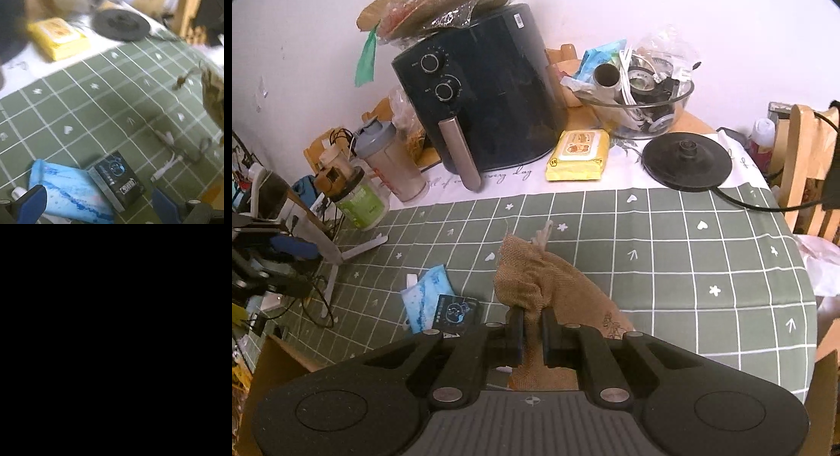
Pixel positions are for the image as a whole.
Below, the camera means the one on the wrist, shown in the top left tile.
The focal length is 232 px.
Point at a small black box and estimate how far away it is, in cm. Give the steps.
Position in the image: (118, 181)
Opposite edges: (101, 159), (133, 202)
Size in pixels = sqrt((133 - 101)^2 + (202 - 159)^2) = 54 px
Actual size ≈ 7.2 cm
Depth = focal length * actual size / size in pixels = 232 * 7.2 / 54 = 30.9 cm
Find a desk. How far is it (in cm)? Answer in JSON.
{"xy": [102, 103], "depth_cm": 41.3}
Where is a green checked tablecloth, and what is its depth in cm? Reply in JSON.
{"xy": [70, 103], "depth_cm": 40.4}
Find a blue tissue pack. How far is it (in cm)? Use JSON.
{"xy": [68, 194], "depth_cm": 30.4}
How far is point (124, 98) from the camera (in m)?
0.426
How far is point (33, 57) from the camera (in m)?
0.450
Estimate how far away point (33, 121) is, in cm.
37.4
